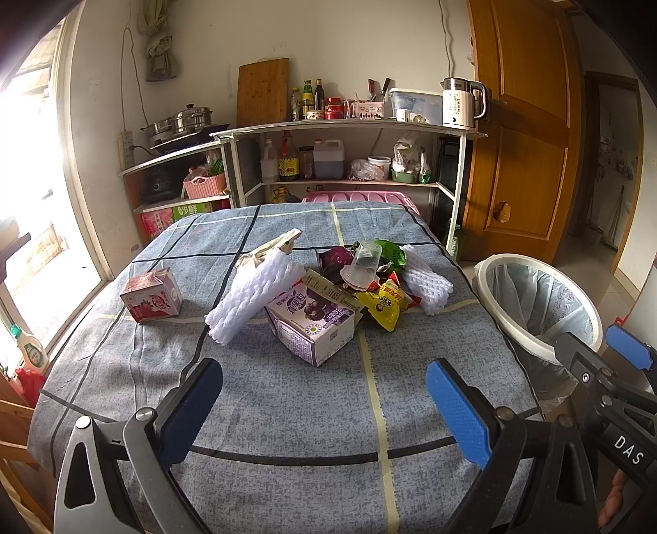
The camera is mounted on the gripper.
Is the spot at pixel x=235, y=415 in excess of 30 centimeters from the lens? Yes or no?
No

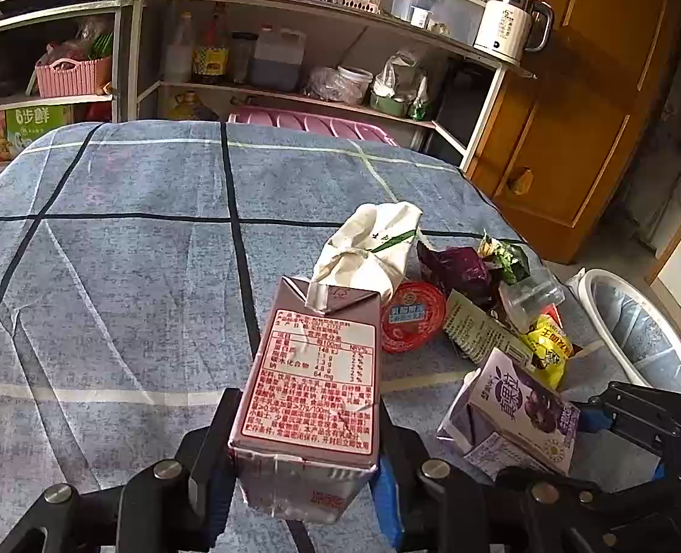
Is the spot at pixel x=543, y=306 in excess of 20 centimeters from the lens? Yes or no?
Yes

